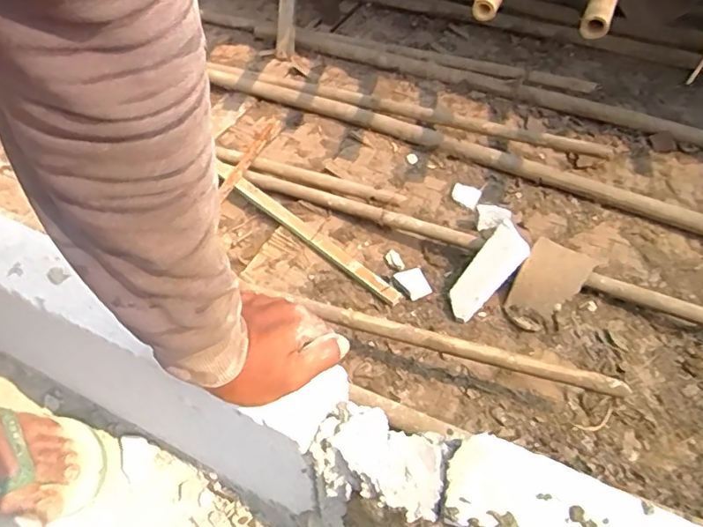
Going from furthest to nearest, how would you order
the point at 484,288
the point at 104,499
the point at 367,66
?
the point at 367,66
the point at 484,288
the point at 104,499

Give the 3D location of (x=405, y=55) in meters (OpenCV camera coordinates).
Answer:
(0.198, -0.770, 2.088)

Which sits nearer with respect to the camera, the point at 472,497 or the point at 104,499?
the point at 472,497

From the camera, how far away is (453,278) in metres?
1.487

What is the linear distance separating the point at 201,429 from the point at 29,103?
0.367 meters

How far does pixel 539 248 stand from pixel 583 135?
1.918 feet

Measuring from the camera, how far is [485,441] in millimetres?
432

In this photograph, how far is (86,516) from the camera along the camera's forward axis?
63.0 cm

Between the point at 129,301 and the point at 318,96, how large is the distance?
166.2 cm

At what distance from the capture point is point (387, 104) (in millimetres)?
1950

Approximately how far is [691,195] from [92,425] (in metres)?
1.719

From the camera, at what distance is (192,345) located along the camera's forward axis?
0.388 meters

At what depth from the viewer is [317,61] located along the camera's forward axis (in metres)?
2.142

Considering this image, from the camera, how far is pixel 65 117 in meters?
0.271

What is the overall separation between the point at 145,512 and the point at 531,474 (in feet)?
1.437

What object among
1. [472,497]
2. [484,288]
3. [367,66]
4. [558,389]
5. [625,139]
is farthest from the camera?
[367,66]

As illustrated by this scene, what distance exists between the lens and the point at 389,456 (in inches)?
17.27

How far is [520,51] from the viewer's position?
90.66 inches

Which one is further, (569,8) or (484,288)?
(569,8)

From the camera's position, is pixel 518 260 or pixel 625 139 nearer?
pixel 518 260

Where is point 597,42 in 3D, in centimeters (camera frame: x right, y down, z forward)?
(98.5, -88.5, 226.7)

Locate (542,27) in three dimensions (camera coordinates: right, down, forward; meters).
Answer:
(0.767, -0.946, 2.269)

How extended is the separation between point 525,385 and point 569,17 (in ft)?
5.341
